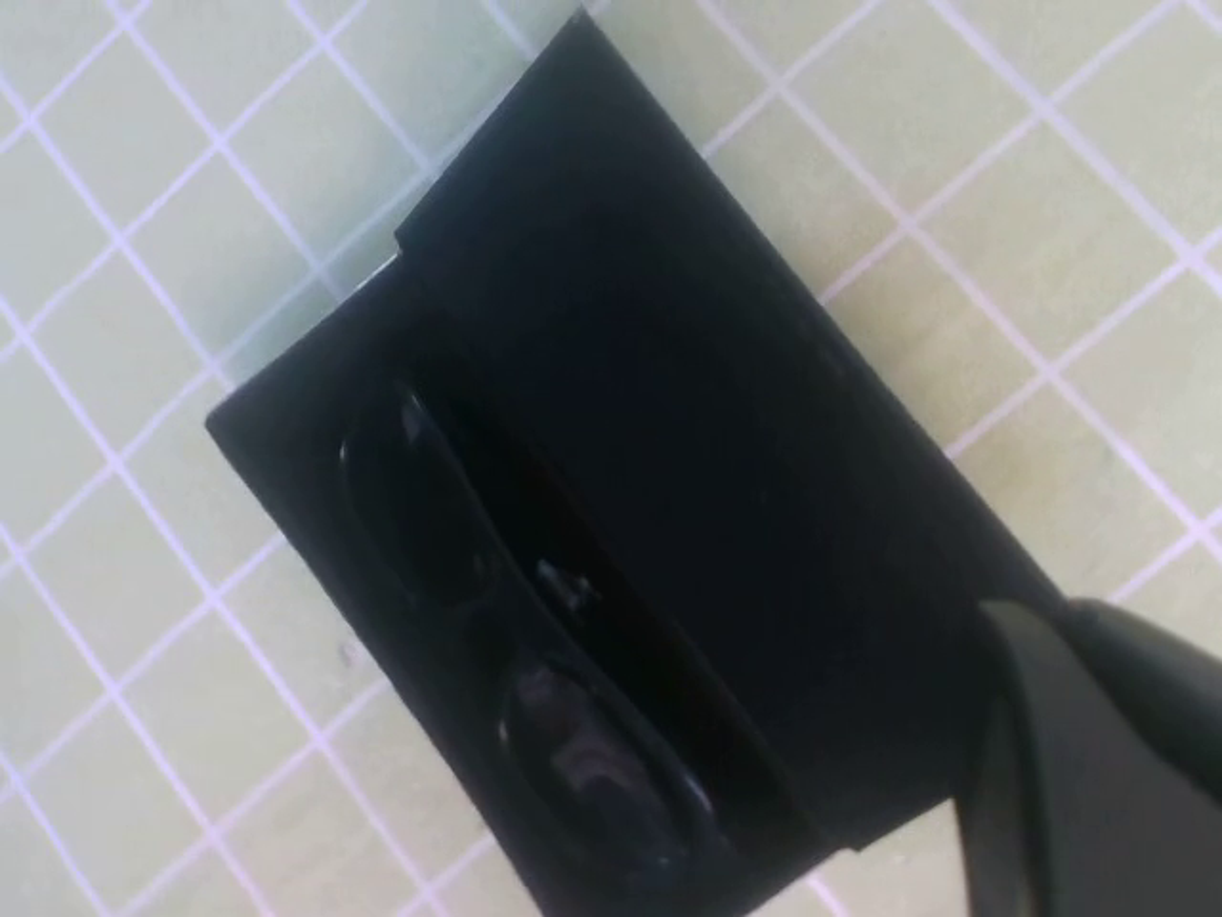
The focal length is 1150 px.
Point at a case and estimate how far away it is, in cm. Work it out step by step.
Pixel: (707, 442)
Edge pixels: (398, 258), (872, 839)
Size in pixels = sqrt((872 - 398)^2 + (839 - 258)^2) = 750 px
True size: about 16.8 cm
Distance from the camera = focal length * true size / size in pixels = 1150 * 16.8 / 750 = 25.8 cm
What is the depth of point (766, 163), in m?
0.309
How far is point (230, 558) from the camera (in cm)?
33.5
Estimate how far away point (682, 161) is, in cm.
23.8
